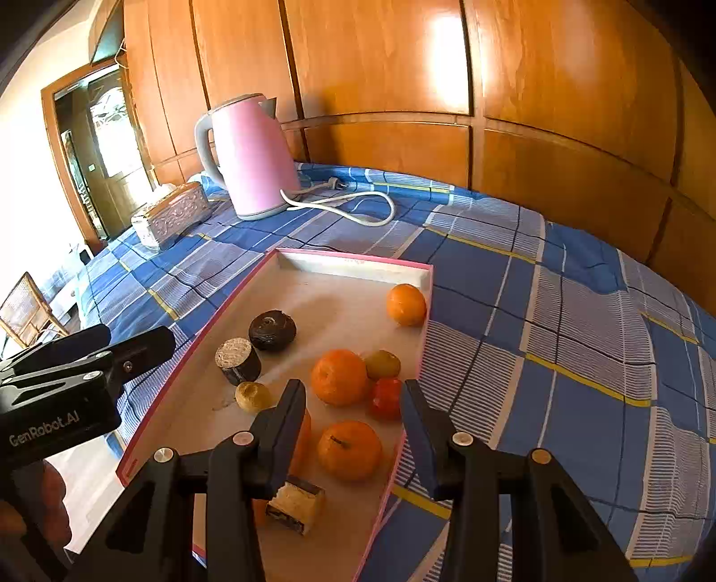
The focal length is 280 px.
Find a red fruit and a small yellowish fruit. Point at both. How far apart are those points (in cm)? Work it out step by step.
Red fruit: pixel (385, 398), depth: about 17.7 cm
Small yellowish fruit: pixel (253, 396), depth: about 18.2 cm
Difference in the image plane: about 9.4 cm
Depth difference = 18.2 - 17.7 = 0.5 cm
Straight-line distance = sqrt(difference in the image plane^2 + depth difference^2) = sqrt(9.4^2 + 0.5^2) = 9.4 cm
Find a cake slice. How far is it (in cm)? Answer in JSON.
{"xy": [295, 504], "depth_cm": 12.2}
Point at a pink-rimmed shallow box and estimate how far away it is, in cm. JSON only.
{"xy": [358, 262], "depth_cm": 29.3}
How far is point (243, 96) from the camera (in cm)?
34.2
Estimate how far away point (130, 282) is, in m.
0.41
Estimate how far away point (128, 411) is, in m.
0.20
